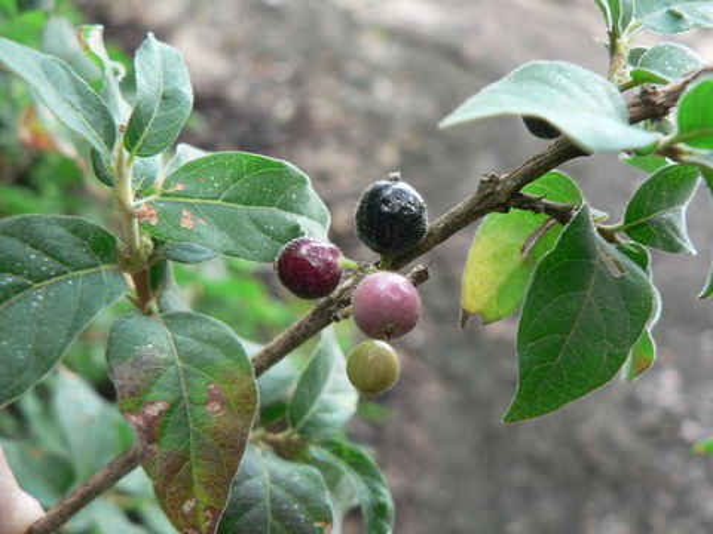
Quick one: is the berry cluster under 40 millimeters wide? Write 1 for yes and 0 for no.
1
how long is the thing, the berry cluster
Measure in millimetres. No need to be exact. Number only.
24
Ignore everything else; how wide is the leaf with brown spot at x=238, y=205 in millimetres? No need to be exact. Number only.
12
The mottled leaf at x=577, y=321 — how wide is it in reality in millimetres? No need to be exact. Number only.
13
